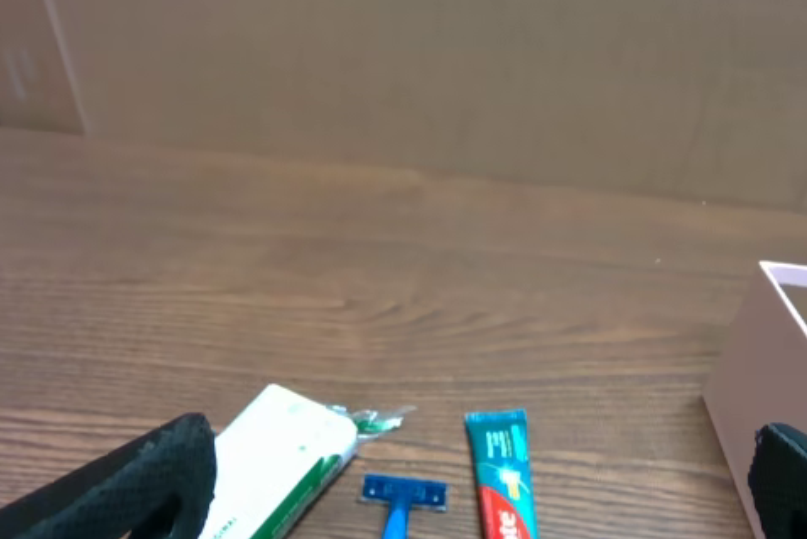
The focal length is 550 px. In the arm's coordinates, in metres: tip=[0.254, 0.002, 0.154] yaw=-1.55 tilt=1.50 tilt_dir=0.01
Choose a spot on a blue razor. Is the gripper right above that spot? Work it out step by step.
Blue razor: pixel (406, 492)
Spot straight below the gripper: below the image
Gap right in the image ~ -0.020 m
Gap up in the image ~ 0.101 m
Image right, in the arm's axes = (cos(yaw), sin(yaw)) = (cos(-1.55), sin(-1.55)) = (0.021, -1.000)
Image up, in the arm's axes = (-sin(yaw), cos(yaw)) = (1.000, 0.021)
Move = gap right * image right + gap up * image up = -0.020 * (0.021, -1.000) + 0.101 * (1.000, 0.021) = (0.101, 0.022) m
Goal = tip + move = (0.254, 0.002) + (0.101, 0.022) = (0.355, 0.024) m
Length of the move = sqrt(0.101**2 + 0.022**2) = 0.103 m
Lined up (within 0.02 m)? 0.103 >= 0.02, so no
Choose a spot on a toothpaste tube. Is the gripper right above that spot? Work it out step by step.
Toothpaste tube: pixel (495, 430)
Spot straight below the gripper: below the image
Gap right in the image ~ 0.023 m
Gap up in the image ~ 0.144 m
Image right, in the arm's axes = (cos(yaw), sin(yaw)) = (cos(-1.55), sin(-1.55)) = (0.021, -1.000)
Image up, in the arm's axes = (-sin(yaw), cos(yaw)) = (1.000, 0.021)
Move = gap right * image right + gap up * image up = 0.023 * (0.021, -1.000) + 0.144 * (1.000, 0.021) = (0.144, -0.020) m
Goal = tip + move = (0.254, 0.002) + (0.144, -0.020) = (0.398, -0.018) m
Length of the move = sqrt(0.144**2 + (-0.020)**2) = 0.145 m
Lined up (within 0.02 m)? 0.145 >= 0.02, so no
